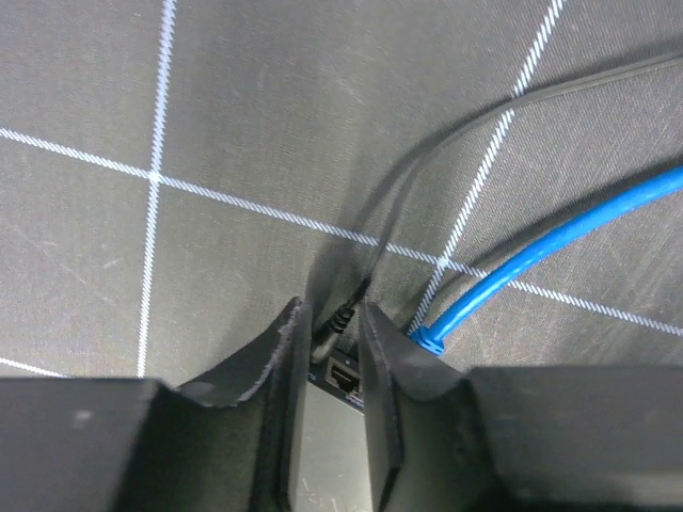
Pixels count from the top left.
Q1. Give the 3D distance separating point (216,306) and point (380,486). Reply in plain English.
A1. About 106 mm apart.

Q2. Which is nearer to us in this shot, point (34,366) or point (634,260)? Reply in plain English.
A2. Point (634,260) is the nearer one.

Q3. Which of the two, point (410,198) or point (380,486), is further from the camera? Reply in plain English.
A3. Point (410,198) is the farther one.

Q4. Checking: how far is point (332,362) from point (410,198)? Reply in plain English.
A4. Close to 67 mm.

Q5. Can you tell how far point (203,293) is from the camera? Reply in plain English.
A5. It's roughly 162 mm from the lens.

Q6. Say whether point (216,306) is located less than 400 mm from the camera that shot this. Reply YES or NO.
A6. YES

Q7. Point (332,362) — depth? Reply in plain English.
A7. It's about 158 mm away.

